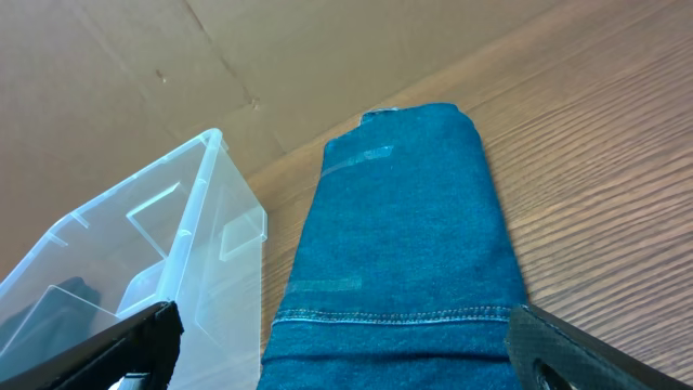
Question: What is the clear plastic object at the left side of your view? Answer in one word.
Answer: Container

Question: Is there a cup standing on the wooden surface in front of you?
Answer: No, there isn't.

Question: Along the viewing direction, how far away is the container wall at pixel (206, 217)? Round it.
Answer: ~31 cm

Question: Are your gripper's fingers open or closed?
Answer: The gripper's fingers are open.

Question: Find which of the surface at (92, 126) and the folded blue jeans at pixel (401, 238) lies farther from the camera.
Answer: the surface at (92, 126)

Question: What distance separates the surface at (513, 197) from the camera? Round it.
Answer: ~32 cm

